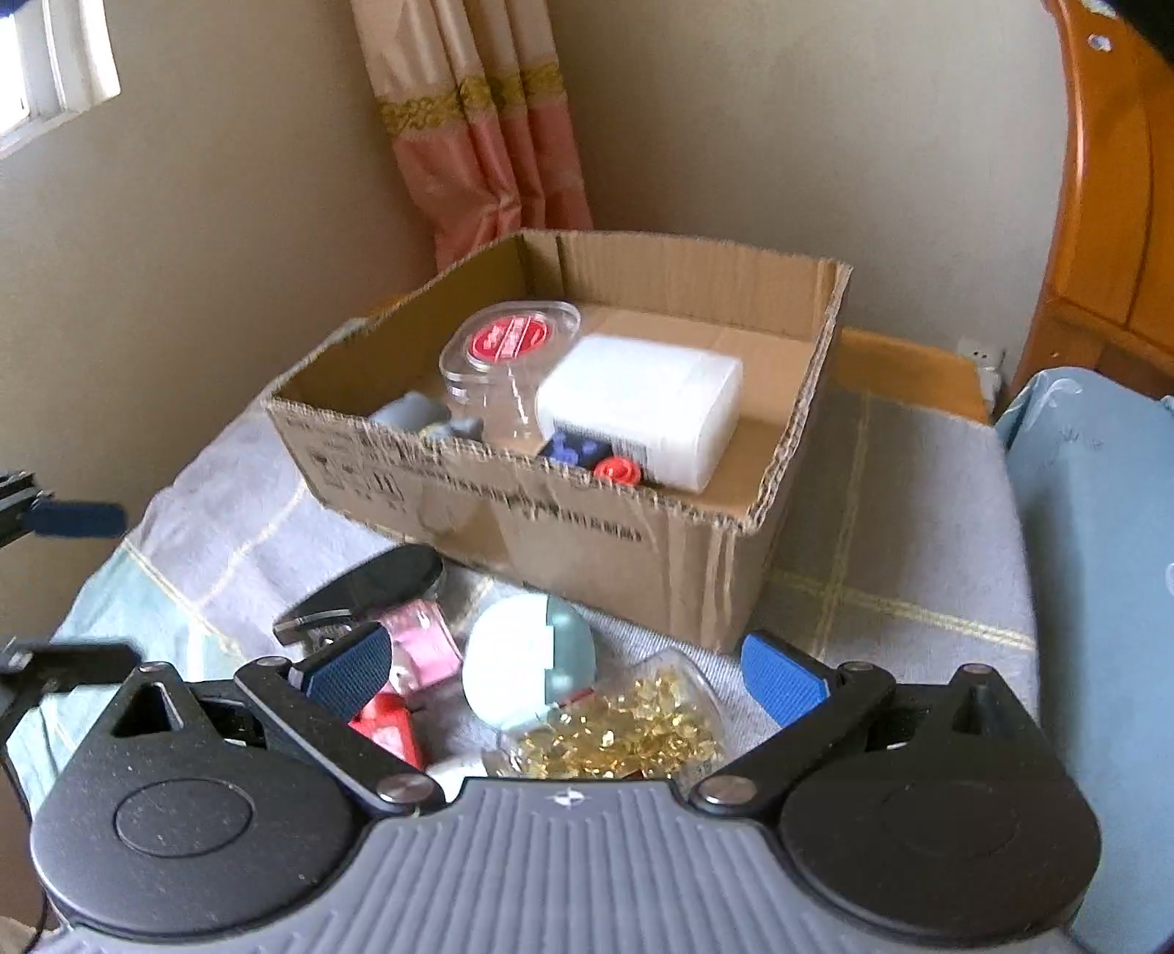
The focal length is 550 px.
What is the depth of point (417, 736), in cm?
20.1
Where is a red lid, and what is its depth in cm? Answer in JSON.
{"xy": [507, 346], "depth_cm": 28.4}
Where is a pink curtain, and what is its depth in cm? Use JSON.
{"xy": [485, 133], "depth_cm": 56.0}
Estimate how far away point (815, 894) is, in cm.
3.8
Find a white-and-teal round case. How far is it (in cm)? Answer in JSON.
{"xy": [529, 661], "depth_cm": 19.6}
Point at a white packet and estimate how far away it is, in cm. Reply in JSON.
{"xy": [646, 412], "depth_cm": 22.9}
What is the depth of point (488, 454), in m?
0.187
